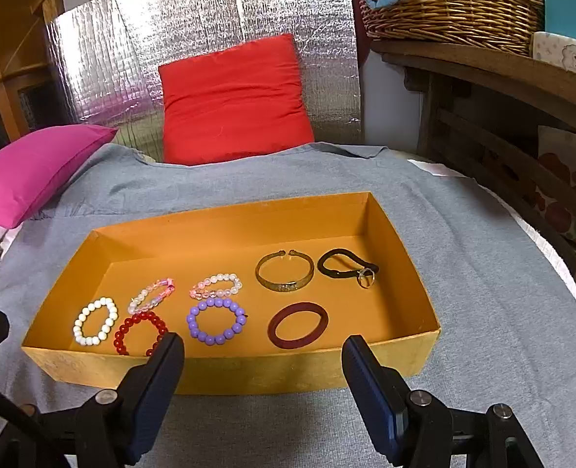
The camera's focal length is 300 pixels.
### Which is farther away in this picture, the point at (250, 431) or the point at (22, 127)?
The point at (22, 127) is deeper.

### Does the point at (485, 128) sit beyond the 510mm mark from the camera? Answer yes or no.
yes

### If you measured from the camera, would the point at (82, 326) or the point at (219, 192) be closer?
Should be the point at (82, 326).

### Which would the camera see as farther away: the point at (227, 282) or the point at (45, 159)?
Looks like the point at (45, 159).

### Measure the straight-line distance from the point at (45, 159) to the point at (219, 192).
It comes to 391mm.

